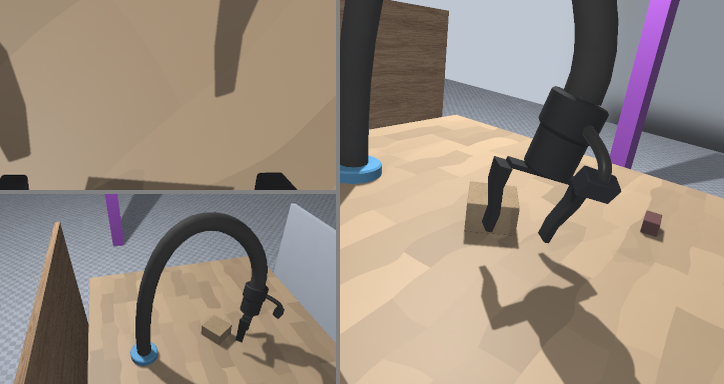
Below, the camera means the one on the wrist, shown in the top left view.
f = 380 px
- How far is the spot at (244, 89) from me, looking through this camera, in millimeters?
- 167 millimeters
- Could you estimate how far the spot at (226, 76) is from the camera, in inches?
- 6.3 inches
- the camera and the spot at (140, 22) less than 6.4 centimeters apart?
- no
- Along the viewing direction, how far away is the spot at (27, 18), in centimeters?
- 12.0 centimeters
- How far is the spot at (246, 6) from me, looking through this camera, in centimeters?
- 15.1 centimeters
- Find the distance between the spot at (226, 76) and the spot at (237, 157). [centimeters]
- 4.3 centimeters
